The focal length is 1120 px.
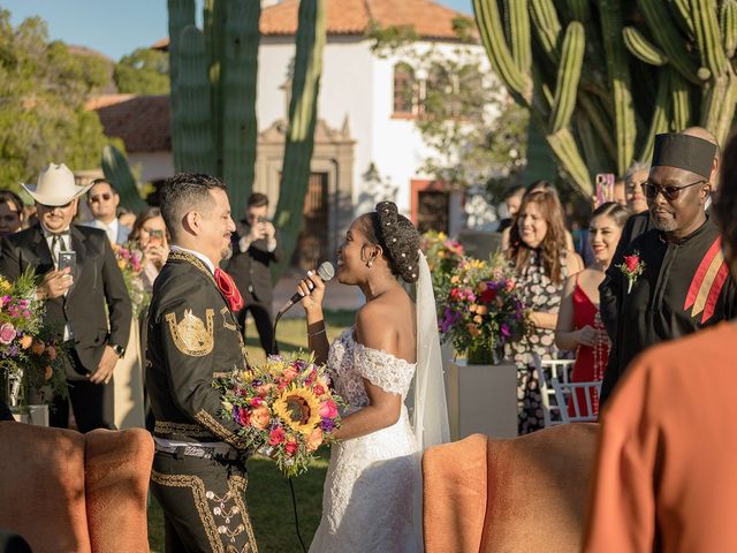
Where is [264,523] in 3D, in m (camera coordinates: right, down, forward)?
(-0.69, 1.63, 7.41)

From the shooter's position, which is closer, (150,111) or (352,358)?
(352,358)

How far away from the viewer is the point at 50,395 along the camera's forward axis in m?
6.67

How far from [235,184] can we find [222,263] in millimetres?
3363

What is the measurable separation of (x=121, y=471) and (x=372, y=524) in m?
1.01

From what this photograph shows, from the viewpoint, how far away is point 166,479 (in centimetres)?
396

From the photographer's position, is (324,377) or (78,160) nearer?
(324,377)

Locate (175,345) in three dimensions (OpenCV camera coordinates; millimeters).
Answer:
(-660, 234, 3838)

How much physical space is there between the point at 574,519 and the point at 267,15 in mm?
36290

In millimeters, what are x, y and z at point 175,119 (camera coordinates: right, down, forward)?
(-2921, -2380, 16984)

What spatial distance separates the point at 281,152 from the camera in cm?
3584

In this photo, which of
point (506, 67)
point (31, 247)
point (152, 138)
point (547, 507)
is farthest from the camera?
point (152, 138)

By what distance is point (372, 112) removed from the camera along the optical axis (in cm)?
3600

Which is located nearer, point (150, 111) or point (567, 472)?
point (567, 472)

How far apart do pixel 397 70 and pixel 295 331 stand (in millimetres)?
17532

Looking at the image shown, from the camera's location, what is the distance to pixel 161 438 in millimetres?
4004

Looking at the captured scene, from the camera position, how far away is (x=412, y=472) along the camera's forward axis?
454 cm

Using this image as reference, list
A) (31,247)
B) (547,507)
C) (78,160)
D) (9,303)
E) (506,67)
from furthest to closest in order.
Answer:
1. (78,160)
2. (506,67)
3. (31,247)
4. (9,303)
5. (547,507)

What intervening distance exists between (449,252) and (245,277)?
3.00 metres

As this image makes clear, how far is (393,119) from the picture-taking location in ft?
119

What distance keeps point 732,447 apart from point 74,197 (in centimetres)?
590

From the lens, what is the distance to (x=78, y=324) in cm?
692

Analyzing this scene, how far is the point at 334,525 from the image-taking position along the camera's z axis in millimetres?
4500
